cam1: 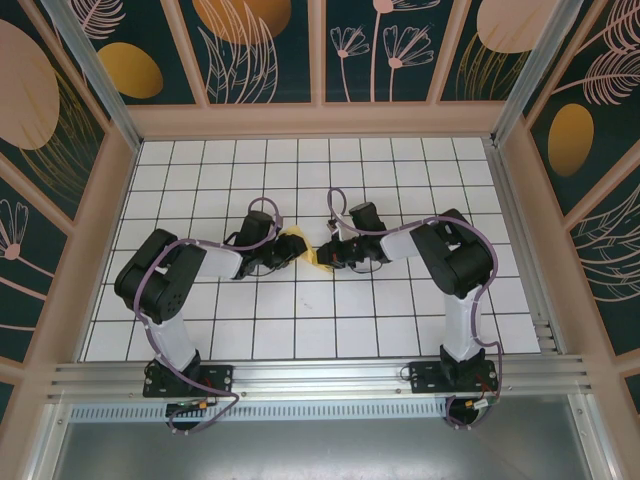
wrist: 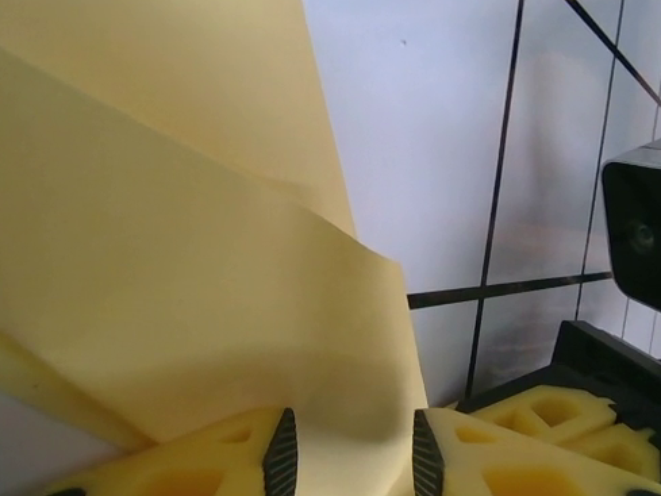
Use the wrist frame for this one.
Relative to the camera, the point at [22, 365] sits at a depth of 6.5 centimetres.
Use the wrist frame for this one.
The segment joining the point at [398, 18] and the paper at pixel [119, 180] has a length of 7.0 centimetres.
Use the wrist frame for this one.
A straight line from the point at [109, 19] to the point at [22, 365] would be 4.4 centimetres long.
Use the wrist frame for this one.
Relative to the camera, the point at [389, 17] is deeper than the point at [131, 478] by 4.0 centimetres.
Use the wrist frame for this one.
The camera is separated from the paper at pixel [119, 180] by 6.8 centimetres.
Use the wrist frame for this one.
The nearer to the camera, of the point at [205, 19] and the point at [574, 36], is the point at [205, 19].
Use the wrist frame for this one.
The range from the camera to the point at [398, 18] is 11.0 centimetres.
